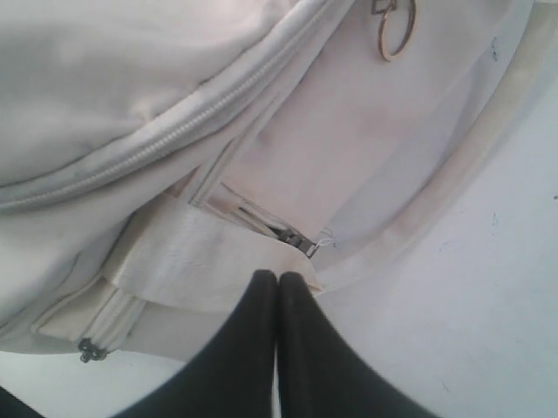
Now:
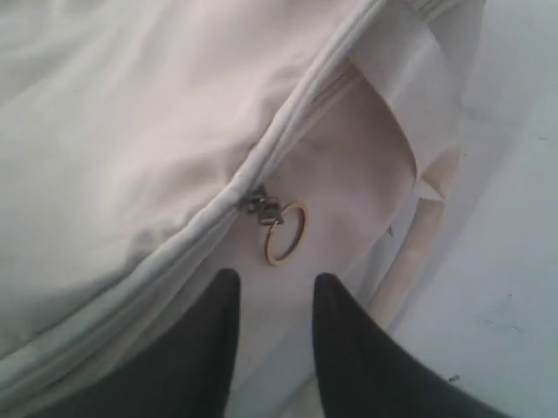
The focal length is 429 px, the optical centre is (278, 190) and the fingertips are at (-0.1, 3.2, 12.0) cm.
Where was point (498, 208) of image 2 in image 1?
out of view
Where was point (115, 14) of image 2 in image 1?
out of view
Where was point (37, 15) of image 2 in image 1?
out of view
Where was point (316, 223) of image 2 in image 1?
[427, 16]
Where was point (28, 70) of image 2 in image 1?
out of view
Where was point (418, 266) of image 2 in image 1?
[522, 91]
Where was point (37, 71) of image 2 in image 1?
out of view
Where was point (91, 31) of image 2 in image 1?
out of view
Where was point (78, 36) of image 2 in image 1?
out of view
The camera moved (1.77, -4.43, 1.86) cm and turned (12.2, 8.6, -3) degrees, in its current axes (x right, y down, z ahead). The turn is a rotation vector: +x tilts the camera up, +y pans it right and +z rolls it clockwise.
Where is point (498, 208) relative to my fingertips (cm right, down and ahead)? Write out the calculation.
Match in image 1: out of view, so can't triangulate
Depth by eye ≈ 30.4 cm
Right of the camera ≈ 15.4 cm
Down from the camera ≈ 1.3 cm
Offset = (right, down, depth) - fingertips = (15.4, 1.3, 30.4) - (-0.1, 3.2, 12.0) = (15.5, -1.9, 18.4) cm
Between the fingers? no
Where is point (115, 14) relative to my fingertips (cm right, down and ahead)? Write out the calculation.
Match in image 1: out of view, so can't triangulate
Depth by eye ≈ 25.7 cm
Right of the camera = (x - centre x) × depth / focal length = (115 - 278) × 25.7 / 429 = -9.8 cm
Down from the camera = (y - centre y) × depth / focal length = (14 - 190) × 25.7 / 429 = -10.5 cm
Offset = (right, down, depth) - fingertips = (-9.8, -10.5, 25.7) - (-0.1, 3.2, 12.0) = (-9.7, -13.7, 13.7) cm
Between the fingers? no
